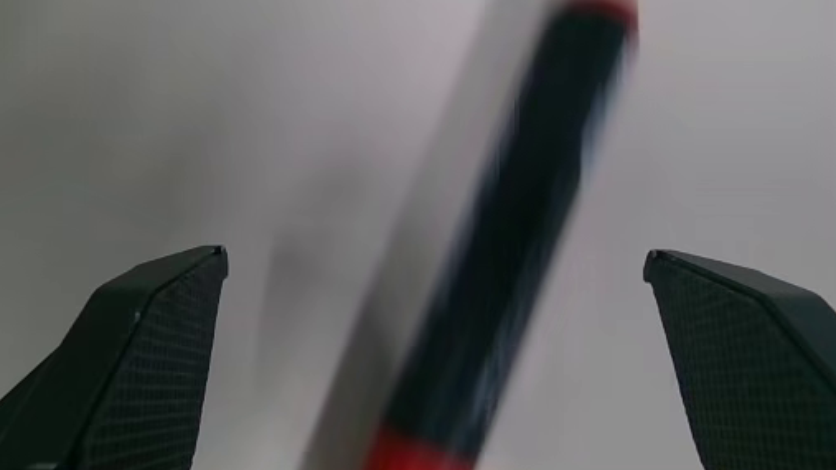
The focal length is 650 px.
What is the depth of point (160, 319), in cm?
7.5
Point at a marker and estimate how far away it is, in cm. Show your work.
Pixel: (439, 413)
Edge pixels: (439, 282), (528, 317)
Span in pixels = √((528 - 439)² + (317 - 282)²) = 96 px
True span ≈ 1.8 cm
Depth = focal length · true span / span in pixels = 650 · 1.8 / 96 = 12.2 cm
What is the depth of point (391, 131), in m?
0.137
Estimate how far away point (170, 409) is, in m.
0.077
